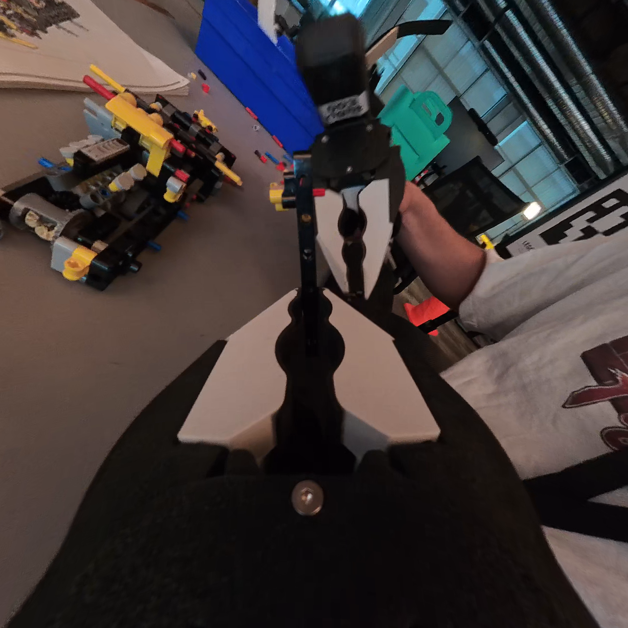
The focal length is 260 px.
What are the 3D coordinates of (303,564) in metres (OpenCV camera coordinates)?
(-0.002, 0.040, 0.042)

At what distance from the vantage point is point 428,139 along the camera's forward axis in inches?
46.28

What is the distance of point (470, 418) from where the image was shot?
0.225ft

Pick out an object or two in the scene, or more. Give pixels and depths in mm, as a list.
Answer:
- open instruction booklet (85,44): 261 mm
- half-built lego model (112,190): 157 mm
- lego beam (305,237): 126 mm
- blue bin (244,68): 432 mm

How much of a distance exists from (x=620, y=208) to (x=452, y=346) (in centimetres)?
237.7

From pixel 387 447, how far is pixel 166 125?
273 mm

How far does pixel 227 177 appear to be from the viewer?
0.30m

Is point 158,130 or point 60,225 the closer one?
point 60,225

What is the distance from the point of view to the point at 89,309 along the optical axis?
0.14 metres

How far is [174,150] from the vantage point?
0.18m

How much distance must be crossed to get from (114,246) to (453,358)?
2858 mm

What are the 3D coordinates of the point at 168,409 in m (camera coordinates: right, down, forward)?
(-0.039, 0.026, 0.070)

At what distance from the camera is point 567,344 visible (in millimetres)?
230

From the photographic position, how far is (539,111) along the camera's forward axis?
4654 mm

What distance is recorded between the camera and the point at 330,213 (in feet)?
0.76

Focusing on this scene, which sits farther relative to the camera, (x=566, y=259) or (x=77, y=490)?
(x=566, y=259)

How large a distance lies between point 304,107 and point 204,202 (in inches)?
12.02

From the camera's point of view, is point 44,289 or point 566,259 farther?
point 566,259
